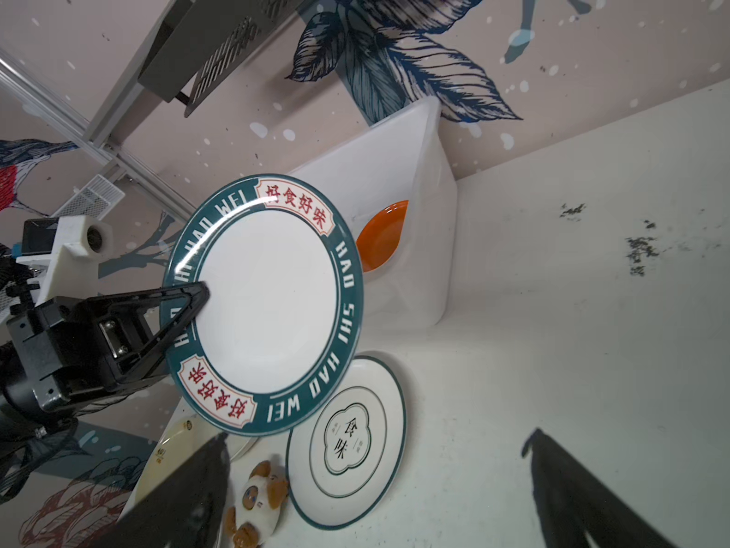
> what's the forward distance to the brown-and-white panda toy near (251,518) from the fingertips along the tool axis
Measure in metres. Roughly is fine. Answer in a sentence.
The gripper's remaining advance to be level with the brown-and-white panda toy near (251,518) is 0.14 m.
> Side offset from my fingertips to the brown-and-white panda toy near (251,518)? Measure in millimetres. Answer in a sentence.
For the fingers to line up with the brown-and-white panda toy near (251,518), the hand should shift 147 mm to the left.
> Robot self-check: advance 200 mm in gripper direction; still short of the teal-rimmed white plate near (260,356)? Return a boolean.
False
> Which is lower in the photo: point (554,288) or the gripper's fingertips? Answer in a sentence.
The gripper's fingertips are lower in the photo.
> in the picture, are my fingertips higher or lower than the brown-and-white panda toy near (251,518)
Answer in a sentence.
The fingertips are higher in the picture.
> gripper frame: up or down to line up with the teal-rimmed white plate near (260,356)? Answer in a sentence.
For pointing at the teal-rimmed white plate near (260,356), the required vertical shift in the gripper frame is down.
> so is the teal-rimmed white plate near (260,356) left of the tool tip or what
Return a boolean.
True
